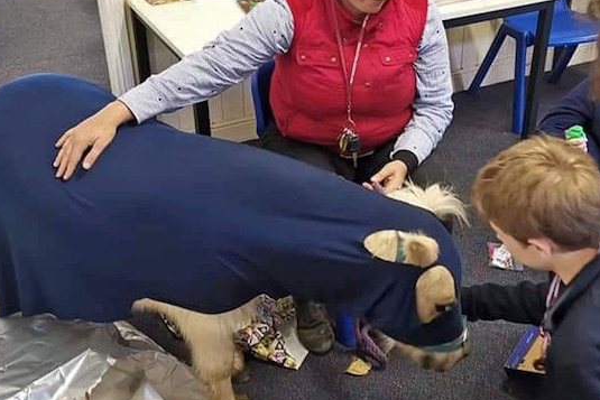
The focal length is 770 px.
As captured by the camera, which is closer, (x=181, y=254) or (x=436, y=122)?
(x=181, y=254)

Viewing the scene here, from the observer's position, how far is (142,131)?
5.02ft

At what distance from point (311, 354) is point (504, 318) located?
71cm

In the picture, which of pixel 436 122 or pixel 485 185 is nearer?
pixel 485 185

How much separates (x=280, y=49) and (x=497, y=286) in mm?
821

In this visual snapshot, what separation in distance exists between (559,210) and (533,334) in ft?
3.18

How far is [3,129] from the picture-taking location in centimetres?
155

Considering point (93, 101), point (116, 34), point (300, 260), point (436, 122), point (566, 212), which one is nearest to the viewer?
point (566, 212)

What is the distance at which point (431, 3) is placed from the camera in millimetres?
2078

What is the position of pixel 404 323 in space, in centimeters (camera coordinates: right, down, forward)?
(18, 21, 134)

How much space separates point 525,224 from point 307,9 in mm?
975

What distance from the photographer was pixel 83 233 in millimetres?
1445

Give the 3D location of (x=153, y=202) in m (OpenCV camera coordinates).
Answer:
(-0.26, 0.00, 1.39)

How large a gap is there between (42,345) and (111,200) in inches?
16.7

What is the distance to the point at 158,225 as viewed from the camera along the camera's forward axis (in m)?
1.40

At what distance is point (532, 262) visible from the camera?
47.8 inches

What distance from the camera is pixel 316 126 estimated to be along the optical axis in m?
2.04

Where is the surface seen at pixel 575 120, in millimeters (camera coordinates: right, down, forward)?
(765, -221, 2116)

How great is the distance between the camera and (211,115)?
10.4 feet

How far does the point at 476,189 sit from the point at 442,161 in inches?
71.5

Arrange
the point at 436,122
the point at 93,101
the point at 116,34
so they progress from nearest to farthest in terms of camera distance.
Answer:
the point at 93,101
the point at 436,122
the point at 116,34

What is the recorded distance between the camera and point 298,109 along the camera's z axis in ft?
6.68
